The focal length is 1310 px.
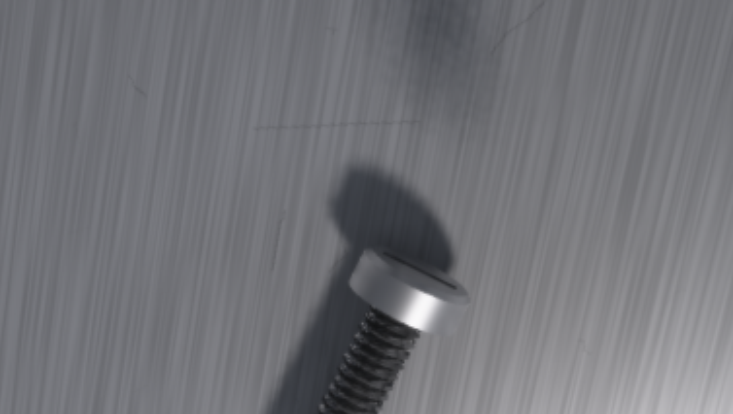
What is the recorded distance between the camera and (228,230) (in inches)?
8.80

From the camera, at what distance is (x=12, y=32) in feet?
0.730

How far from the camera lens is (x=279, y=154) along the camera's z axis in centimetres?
22.1

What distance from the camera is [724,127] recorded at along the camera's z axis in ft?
0.699

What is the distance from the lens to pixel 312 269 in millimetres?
223

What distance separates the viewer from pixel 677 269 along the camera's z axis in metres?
0.217

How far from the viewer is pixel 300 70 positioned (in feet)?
0.717
